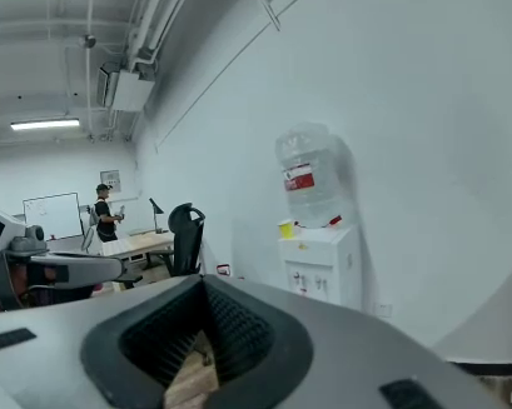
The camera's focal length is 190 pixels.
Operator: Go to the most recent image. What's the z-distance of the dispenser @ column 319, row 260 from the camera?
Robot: Close to 2.6 feet.
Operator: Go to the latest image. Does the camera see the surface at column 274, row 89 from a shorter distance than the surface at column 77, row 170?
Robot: Yes
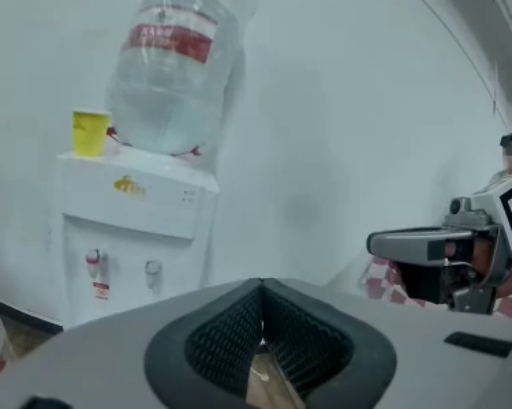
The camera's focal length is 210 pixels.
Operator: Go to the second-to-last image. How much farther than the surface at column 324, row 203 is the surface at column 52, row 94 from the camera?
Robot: That's about 2.6 feet.
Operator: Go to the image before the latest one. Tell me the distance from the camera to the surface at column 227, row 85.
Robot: Estimated at 4.4 feet.
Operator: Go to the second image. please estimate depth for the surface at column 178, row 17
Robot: 0.9 feet from the camera.
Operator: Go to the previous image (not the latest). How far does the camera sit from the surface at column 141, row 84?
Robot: Roughly 6.3 feet from the viewpoint.
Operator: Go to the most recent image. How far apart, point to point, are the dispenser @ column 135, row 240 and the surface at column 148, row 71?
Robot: Roughly 1.0 feet in a straight line.
